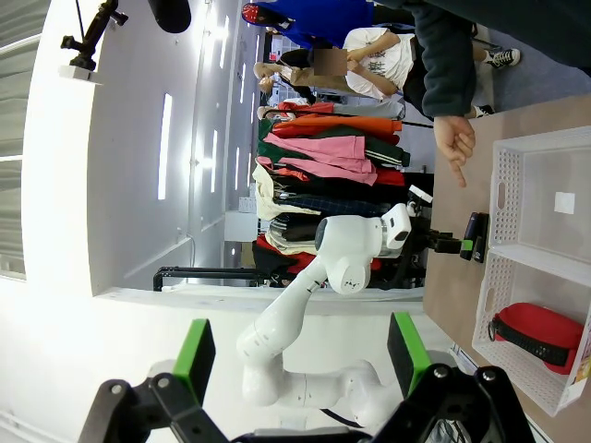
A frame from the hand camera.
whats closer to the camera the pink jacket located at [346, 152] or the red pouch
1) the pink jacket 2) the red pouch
2

